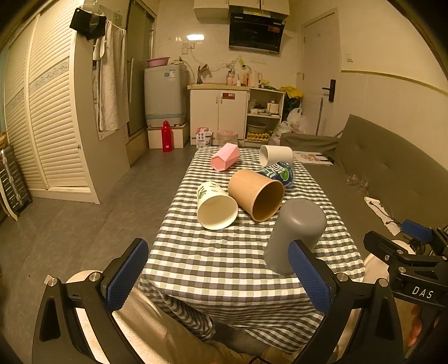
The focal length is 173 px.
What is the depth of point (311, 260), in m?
0.078
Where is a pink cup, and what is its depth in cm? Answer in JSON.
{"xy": [225, 160], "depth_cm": 46.5}
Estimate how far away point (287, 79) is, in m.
1.943
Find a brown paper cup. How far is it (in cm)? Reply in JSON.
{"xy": [256, 195], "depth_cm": 28.4}
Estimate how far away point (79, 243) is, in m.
0.778
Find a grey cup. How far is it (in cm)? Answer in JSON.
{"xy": [295, 234], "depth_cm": 18.2}
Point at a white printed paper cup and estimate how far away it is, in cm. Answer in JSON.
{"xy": [216, 206], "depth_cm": 28.5}
